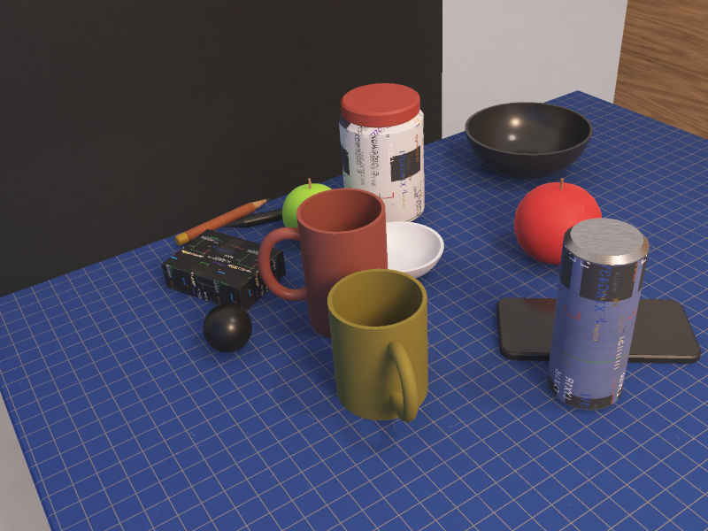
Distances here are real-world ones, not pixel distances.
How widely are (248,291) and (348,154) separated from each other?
0.558ft

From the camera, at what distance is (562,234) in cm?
64.7

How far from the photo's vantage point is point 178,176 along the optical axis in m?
1.095

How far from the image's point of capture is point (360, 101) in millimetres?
713

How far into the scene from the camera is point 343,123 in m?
0.717

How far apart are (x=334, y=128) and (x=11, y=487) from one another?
0.930 meters

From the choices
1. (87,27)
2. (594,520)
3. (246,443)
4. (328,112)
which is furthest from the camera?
(328,112)

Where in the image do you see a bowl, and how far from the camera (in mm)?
(527, 137), 880 mm

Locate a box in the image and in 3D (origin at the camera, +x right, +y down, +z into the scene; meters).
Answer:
(220, 269), at (-0.118, 0.004, 0.670)

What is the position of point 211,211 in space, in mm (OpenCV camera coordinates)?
(-218, -83, 1152)

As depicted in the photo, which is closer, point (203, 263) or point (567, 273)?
point (567, 273)

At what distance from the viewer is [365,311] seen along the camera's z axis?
572mm

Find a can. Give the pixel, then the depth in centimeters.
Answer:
[596, 311], 48.8 centimeters

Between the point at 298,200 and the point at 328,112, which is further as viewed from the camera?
the point at 328,112

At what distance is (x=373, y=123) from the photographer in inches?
27.29

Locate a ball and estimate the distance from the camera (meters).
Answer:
(227, 327), 0.594 meters

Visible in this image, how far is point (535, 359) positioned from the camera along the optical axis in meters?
0.586

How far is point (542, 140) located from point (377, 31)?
0.409m

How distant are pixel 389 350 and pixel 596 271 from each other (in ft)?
0.465

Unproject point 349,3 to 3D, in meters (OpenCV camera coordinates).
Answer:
(-0.007, -0.389, 1.119)

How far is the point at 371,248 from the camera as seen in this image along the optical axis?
58.0 cm
